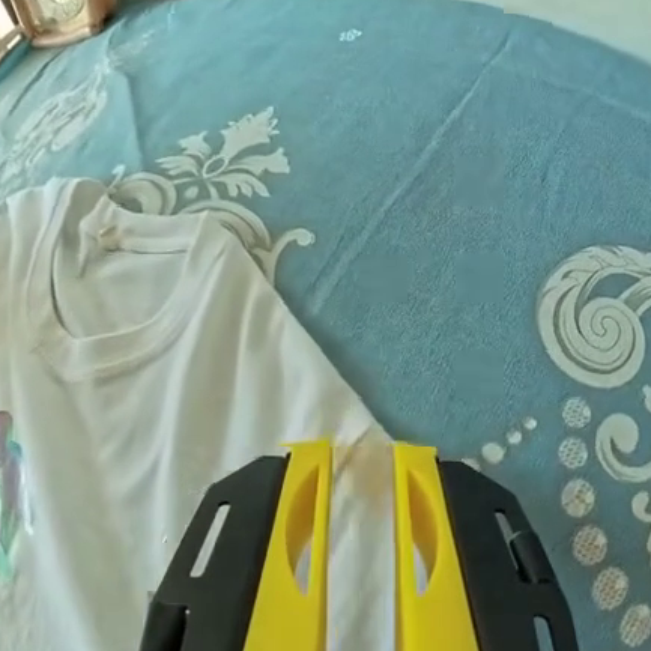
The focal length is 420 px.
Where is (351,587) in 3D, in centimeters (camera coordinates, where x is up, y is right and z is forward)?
(-12.2, 1.1, 17.2)

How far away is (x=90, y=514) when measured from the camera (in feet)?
0.752

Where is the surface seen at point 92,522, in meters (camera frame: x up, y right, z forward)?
(-0.114, -0.154, 0.227)

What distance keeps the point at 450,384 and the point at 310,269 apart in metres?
0.115

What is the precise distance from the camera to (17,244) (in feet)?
1.294

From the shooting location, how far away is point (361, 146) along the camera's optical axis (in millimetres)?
319

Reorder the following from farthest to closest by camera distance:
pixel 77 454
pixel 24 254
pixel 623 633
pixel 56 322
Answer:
pixel 24 254 → pixel 56 322 → pixel 77 454 → pixel 623 633

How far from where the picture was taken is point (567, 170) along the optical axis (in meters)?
0.269

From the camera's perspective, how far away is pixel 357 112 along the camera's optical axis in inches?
13.44

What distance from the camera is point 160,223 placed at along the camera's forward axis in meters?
0.329

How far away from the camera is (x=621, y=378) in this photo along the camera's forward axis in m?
0.196

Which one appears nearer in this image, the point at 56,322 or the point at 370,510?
the point at 370,510

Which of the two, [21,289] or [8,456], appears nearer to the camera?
[8,456]

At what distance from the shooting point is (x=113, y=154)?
16.35 inches

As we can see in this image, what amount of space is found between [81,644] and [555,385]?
32.8cm

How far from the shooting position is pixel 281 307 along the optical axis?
0.843 ft

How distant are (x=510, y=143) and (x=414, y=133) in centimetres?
7.1

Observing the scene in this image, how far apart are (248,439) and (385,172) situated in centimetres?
20.6

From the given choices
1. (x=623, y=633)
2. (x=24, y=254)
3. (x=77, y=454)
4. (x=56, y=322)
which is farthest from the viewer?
(x=24, y=254)

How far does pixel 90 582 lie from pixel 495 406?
10.47 inches

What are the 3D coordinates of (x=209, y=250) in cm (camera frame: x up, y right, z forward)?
(5.5, -8.1, 29.8)

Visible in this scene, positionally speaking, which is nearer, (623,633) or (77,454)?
(623,633)

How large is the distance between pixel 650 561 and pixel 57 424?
15.13 inches
